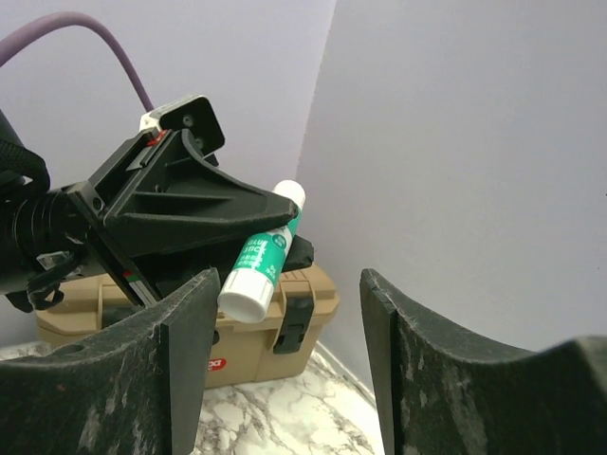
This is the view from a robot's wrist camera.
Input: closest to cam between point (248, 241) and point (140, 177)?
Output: Point (248, 241) is closest.
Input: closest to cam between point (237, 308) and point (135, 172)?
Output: Point (237, 308) is closest.
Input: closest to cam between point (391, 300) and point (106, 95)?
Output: Point (391, 300) is closest.
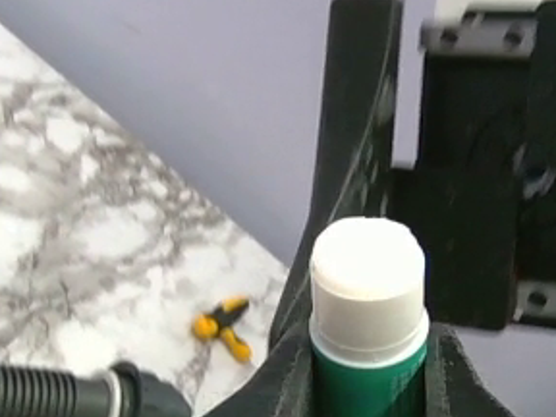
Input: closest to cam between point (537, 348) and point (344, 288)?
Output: Point (344, 288) is closest.
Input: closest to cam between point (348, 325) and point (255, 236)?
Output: Point (348, 325) is closest.
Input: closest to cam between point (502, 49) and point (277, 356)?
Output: Point (277, 356) is closest.
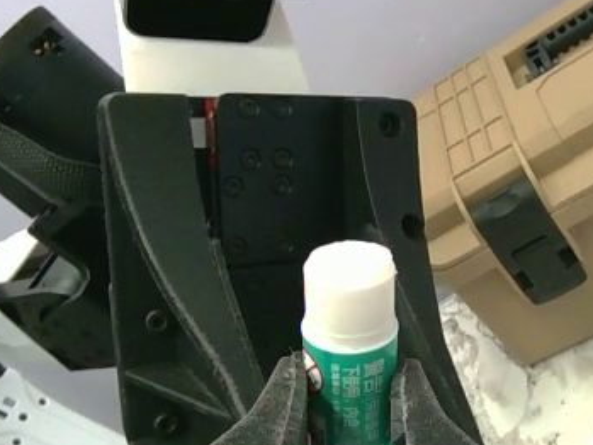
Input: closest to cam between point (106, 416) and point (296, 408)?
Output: Point (296, 408) is closest.
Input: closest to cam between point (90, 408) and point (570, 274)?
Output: Point (570, 274) is closest.
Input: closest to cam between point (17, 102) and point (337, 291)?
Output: Point (337, 291) is closest.
